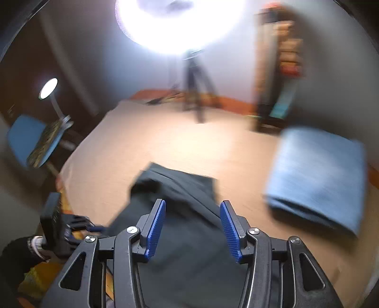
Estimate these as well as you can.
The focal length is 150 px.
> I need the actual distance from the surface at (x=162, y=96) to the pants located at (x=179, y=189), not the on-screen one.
47.1 cm
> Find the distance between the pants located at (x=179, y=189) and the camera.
27.8 cm
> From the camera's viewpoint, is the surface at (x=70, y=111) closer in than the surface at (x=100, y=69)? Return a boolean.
false
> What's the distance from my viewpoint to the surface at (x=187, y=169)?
33.3 cm
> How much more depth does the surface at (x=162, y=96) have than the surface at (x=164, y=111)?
8.4 cm
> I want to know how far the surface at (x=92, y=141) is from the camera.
52.7 cm
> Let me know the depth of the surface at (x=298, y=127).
29.2 cm
